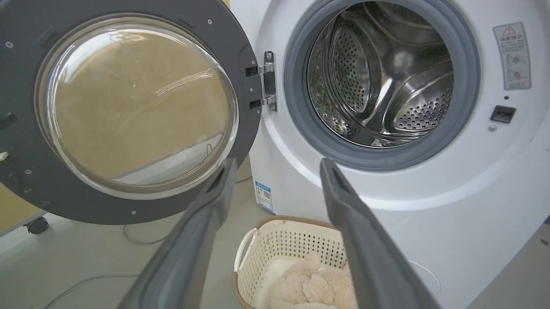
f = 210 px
Prompt: How long would a straight line from the drum at 382,77 to the door at 129,107 be?
Response: Around 0.701 meters.

Prompt: How far is it from the surface at 264,75 over to the surface at 492,196?
Response: Around 0.462 meters.

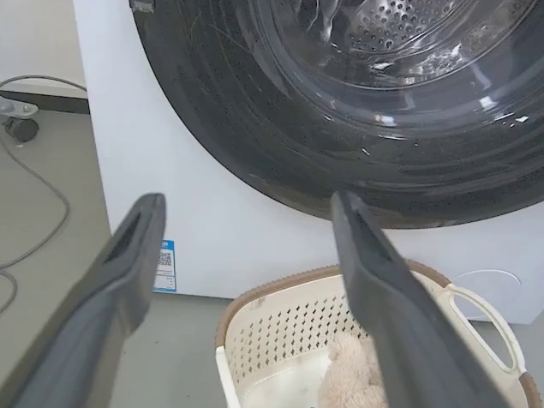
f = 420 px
Prompt: How long would a straight line from the door at 227,105 to the steel drum at 397,10 be?
Response: Around 0.187 meters.

Prompt: How far is it from the machine at 192,225 over to the surface at 110,142?
Response: Around 0.140 meters.

